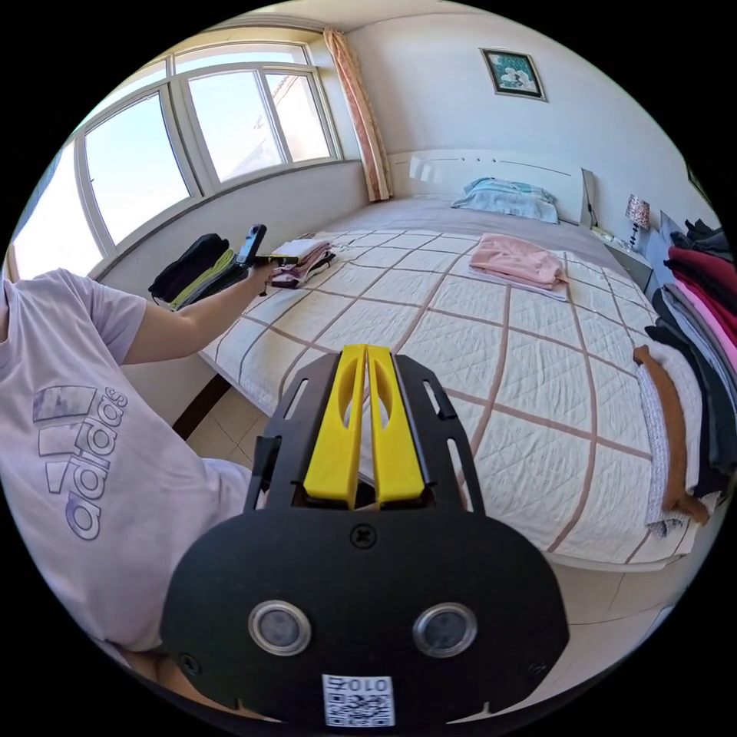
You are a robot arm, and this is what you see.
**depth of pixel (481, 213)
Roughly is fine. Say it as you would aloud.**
One hundred nine centimetres

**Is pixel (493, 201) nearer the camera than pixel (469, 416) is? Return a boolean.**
False

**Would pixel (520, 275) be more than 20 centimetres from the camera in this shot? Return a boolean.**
True

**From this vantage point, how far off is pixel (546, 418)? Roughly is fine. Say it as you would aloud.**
Twenty-six centimetres

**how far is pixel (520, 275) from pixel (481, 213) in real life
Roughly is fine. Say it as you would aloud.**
One hundred eleven centimetres

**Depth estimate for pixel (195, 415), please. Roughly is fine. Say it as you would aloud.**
One hundred nineteen centimetres

